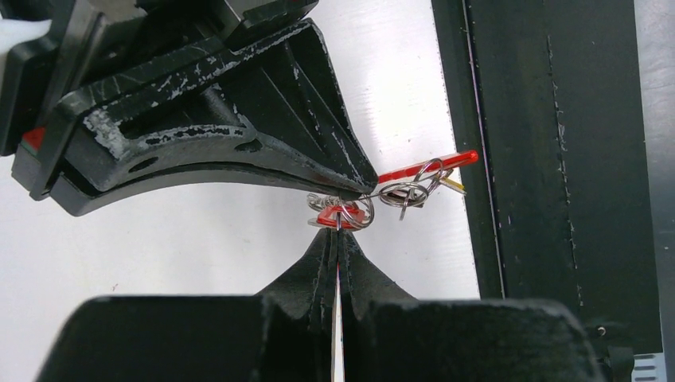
Query: Give me the depth of the point at x=547, y=183. No need to be exact. Use a full sentence.
Result: The image puts the point at x=547, y=183 at a depth of 315 millimetres.
Query: Let me know the depth of the point at x=50, y=312. No need to be exact. Use a full sentence.
Result: The point at x=50, y=312 is at a depth of 435 millimetres.
Query: Depth of the point at x=124, y=52 from the viewer? No need to be exact. Use a full sentence.
Result: Along the camera's viewing axis, the point at x=124, y=52 is 82 millimetres out.
Query: depth from camera for the point at x=392, y=130
No need to be exact. Use a full sentence.
Result: From where the picture was taken, the point at x=392, y=130 is about 332 millimetres away.
